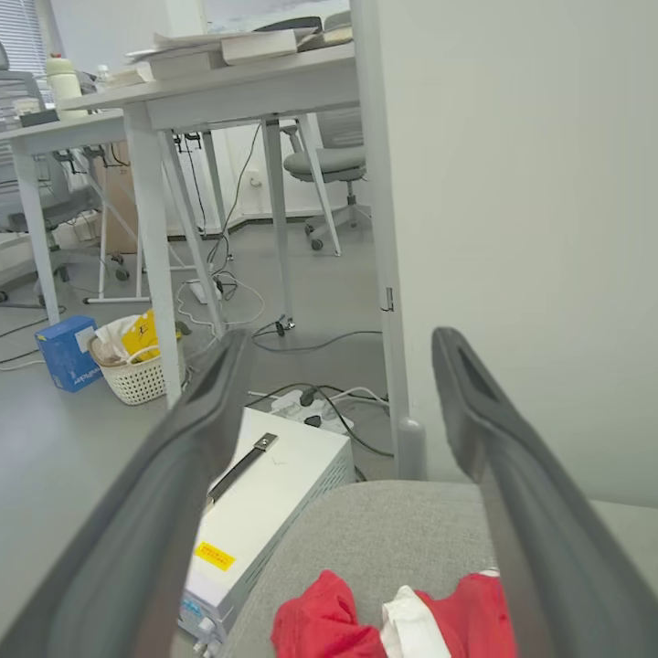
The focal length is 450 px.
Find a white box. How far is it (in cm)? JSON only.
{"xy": [302, 469], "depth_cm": 71.7}
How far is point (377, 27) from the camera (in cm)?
45.4
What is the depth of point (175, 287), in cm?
227.0
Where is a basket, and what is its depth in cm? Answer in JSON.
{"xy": [135, 380], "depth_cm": 127.1}
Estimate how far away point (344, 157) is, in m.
2.70
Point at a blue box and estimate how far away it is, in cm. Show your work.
Position in the image: (62, 341)
Endpoints: (61, 321), (87, 383)
Size in pixels = sqrt((87 - 61)^2 + (383 - 321)^2) = 67 px
Actual size: about 21.7 cm
Depth = focal length * actual size / size in pixels = 450 * 21.7 / 67 = 145.7 cm
